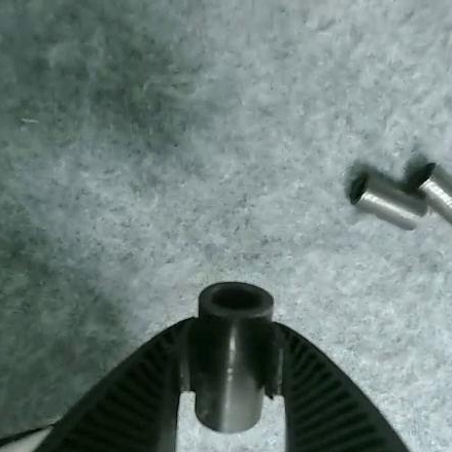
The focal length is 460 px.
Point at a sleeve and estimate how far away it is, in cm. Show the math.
Position in the image: (233, 355)
Edges: (231, 282), (231, 432)
Apparent size = 432 − 282 = 150 px
Real size ≈ 3.9 cm
Distance from the camera = focal length × real size / apparent size = 460 × 3.9 / 150 = 12.0 cm
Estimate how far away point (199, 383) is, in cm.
11.8
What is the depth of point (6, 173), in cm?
19.3
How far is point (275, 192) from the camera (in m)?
0.22
